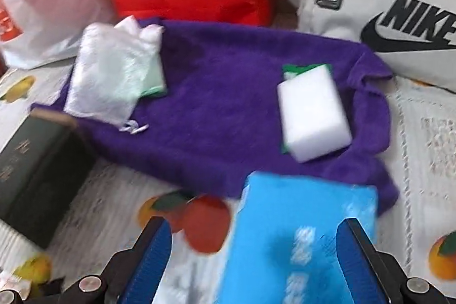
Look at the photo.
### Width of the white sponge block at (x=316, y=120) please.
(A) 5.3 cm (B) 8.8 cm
(A) 5.3 cm

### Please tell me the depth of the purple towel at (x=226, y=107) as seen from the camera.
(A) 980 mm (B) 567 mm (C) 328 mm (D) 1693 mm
(C) 328 mm

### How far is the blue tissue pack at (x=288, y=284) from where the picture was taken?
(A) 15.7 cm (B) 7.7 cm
(A) 15.7 cm

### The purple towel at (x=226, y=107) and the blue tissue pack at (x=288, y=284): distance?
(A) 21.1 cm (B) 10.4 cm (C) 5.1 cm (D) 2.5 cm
(A) 21.1 cm

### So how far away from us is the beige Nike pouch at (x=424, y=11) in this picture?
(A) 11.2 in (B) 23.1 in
(A) 11.2 in

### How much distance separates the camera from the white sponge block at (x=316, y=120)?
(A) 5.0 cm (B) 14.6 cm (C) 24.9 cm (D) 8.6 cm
(C) 24.9 cm

